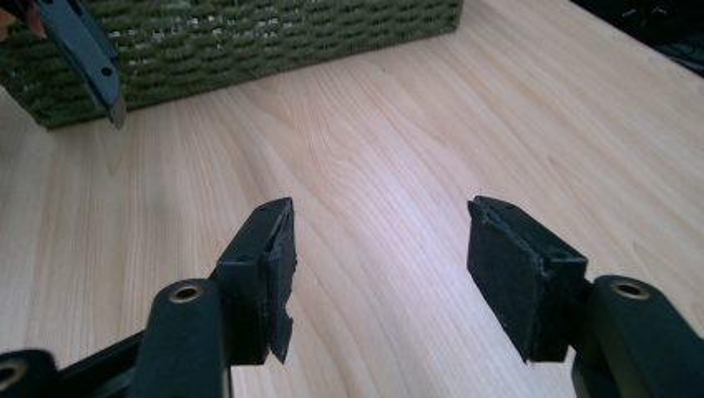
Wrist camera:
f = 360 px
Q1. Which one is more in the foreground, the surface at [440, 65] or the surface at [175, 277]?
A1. The surface at [175, 277]

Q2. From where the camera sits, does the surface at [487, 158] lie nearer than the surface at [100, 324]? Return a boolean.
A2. False

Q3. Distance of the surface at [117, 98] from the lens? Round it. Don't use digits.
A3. Thirteen centimetres

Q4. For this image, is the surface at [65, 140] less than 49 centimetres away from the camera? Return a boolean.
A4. True

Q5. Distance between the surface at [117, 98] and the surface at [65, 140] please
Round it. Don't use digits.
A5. Twenty centimetres

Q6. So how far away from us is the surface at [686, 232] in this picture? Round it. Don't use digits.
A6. Twenty-two centimetres

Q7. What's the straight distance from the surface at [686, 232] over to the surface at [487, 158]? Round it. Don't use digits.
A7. Twelve centimetres

